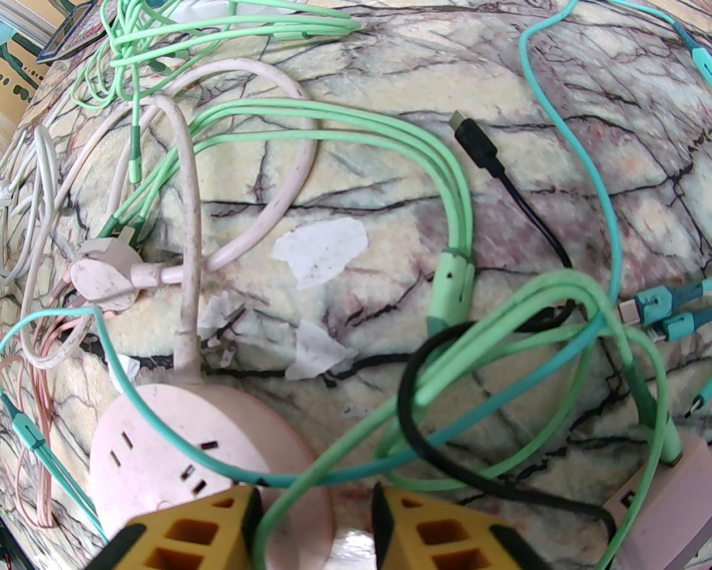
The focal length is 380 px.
**Question:** If you stretched a string from the point at (468,230) straight to the pink socket located at (156,469), how long would it be (centimetres)?
**Answer:** 13.2

**Question:** If you stretched a string from the point at (80,153) straight to the point at (404,229), how long would it be (centimetres)?
**Answer:** 25.2

**Question:** If you stretched a string from the point at (75,293) straight to the point at (49,493), how long would it be (centimetres)?
**Answer:** 14.3

**Question:** If you stretched a string from the point at (620,366) straight to the point at (222,98), how long would it be (centimetres)?
**Answer:** 21.5

**Question:** Between the pink socket located at (156,469) and the point at (80,153), which is nearer the lens?
**Answer:** pink socket located at (156,469)

**Question:** Need depth of the point at (404,229) from the camera. Give it in centimetres.
**Answer:** 12.4

**Question:** depth of the point at (222,98)
Give it in centimetres.
**Answer:** 17.7

